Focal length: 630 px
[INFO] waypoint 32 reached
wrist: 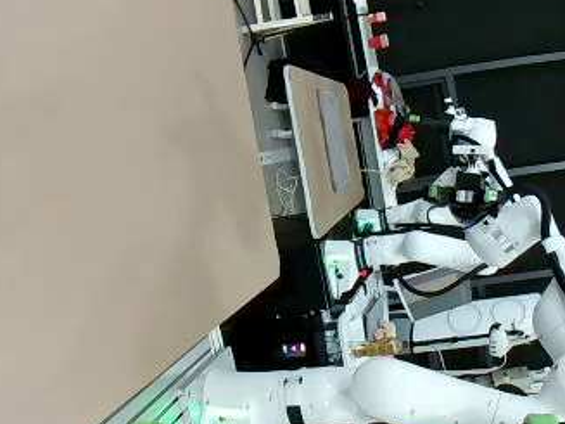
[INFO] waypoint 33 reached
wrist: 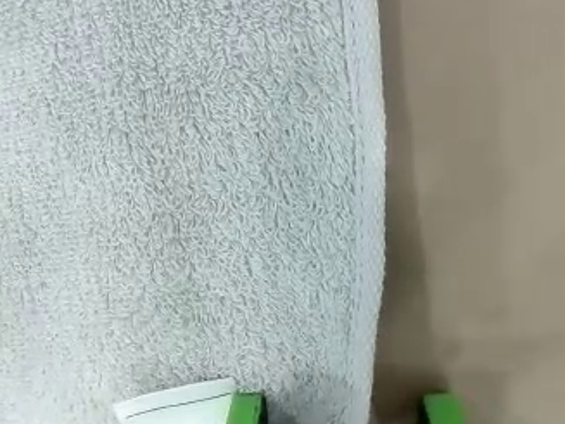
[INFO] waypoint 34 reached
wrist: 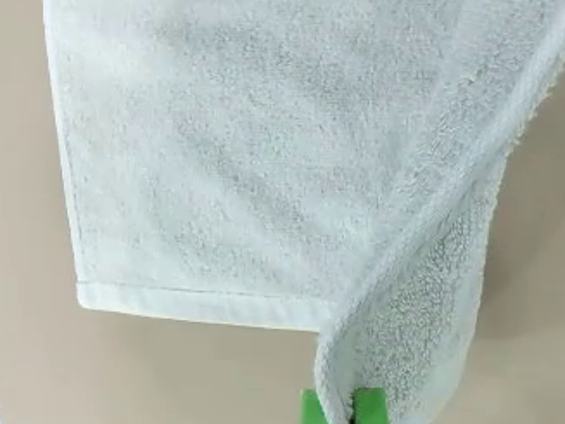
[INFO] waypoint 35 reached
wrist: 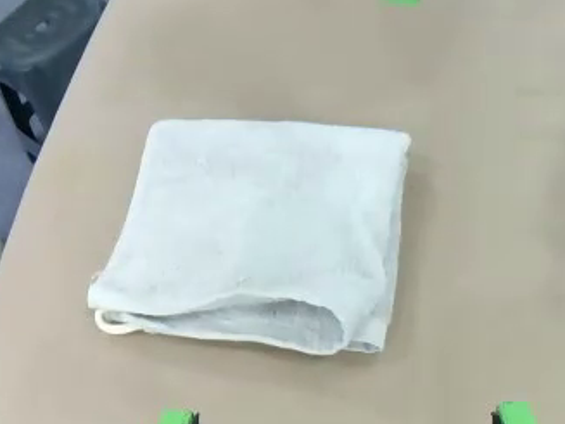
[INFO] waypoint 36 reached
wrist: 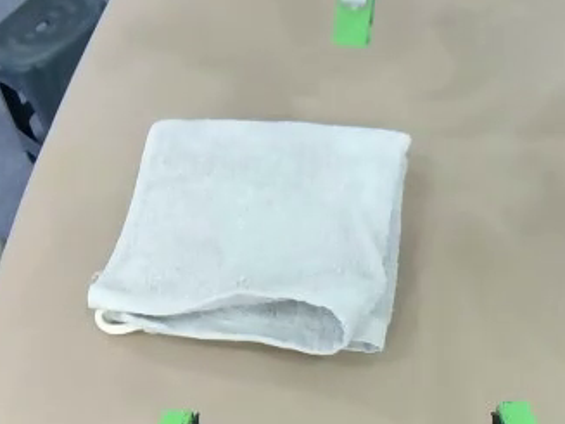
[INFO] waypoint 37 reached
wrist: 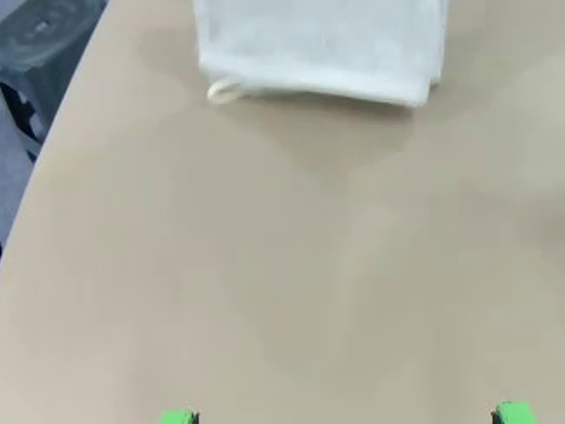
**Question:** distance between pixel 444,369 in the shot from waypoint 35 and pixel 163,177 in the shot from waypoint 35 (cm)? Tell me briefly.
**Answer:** ~24.7 cm

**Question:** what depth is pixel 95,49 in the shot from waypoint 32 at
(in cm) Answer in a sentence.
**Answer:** That's 70.3 cm.

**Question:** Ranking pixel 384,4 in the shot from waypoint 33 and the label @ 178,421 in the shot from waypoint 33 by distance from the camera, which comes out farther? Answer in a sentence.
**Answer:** I'd go with the label @ 178,421 in the shot from waypoint 33.

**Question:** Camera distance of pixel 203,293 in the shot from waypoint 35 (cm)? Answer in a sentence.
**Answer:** Pixel 203,293 in the shot from waypoint 35 sits about 41.3 cm away.

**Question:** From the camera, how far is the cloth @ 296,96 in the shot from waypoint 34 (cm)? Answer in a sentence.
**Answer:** I'd estimate 26.2 cm.

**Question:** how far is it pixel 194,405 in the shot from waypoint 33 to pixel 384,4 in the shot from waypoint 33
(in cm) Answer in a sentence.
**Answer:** The distance is about 10.6 cm.

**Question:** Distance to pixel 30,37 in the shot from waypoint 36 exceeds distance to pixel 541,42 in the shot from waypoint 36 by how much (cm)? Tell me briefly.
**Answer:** Just about 75.4 cm.

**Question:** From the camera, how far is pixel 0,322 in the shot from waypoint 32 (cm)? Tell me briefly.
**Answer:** Estimated at 48.6 cm.

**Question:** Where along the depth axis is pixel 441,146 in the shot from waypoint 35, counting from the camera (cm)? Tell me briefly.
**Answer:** Approximately 45.9 cm.

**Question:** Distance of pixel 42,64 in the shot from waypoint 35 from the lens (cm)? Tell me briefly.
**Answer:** 122.0 cm or so.

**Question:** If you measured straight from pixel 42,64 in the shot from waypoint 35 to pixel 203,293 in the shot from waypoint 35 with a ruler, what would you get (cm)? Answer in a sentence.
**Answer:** My estimate is 99.1 cm.

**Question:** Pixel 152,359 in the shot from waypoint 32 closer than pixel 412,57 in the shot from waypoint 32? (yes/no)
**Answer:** Yes.

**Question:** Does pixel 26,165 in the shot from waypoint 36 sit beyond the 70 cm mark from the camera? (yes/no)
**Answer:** Yes.

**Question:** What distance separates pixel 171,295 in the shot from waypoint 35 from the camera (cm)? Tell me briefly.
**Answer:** 41.5 cm.

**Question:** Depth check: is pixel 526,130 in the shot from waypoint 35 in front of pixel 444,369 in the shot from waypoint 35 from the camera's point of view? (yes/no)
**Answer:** No.

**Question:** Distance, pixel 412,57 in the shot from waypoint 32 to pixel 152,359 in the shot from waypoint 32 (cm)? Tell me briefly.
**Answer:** Estimated: 451.3 cm.

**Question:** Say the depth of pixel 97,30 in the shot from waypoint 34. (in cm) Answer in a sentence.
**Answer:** Pixel 97,30 in the shot from waypoint 34 sits about 28.5 cm away.

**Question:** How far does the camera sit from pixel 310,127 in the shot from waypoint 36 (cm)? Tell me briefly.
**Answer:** About 47.3 cm from the camera.

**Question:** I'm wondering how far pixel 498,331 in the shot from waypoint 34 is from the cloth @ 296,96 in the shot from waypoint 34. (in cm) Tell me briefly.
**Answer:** Around 13.5 cm, point to point.

